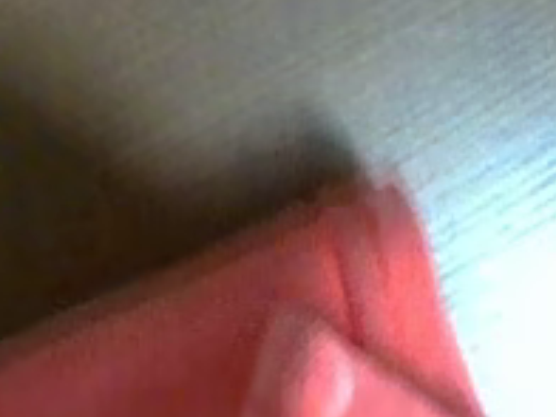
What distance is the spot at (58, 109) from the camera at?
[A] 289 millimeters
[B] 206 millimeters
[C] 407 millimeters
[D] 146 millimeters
D
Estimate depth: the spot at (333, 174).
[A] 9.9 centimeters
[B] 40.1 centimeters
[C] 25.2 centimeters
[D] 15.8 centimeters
D
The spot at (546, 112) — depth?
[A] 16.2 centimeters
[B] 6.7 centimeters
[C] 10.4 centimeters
A
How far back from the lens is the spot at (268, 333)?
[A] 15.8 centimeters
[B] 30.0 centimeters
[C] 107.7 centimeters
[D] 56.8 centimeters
A
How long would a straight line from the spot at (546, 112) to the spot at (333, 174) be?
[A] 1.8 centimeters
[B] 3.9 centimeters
B
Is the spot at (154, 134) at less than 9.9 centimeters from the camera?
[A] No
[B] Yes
A
